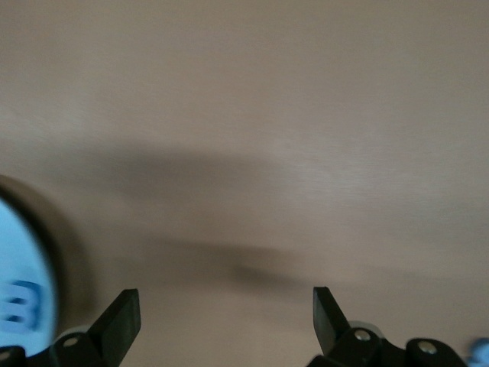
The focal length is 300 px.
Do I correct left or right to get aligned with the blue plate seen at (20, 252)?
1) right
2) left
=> 2) left
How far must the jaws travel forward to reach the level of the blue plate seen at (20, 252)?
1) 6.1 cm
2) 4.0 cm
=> 1) 6.1 cm
